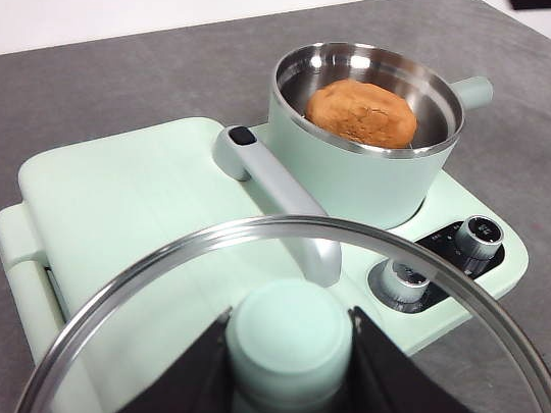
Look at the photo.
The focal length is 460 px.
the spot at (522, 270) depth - 374 mm
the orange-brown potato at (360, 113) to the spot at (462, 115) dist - 79 mm
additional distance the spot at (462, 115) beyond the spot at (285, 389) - 262 mm
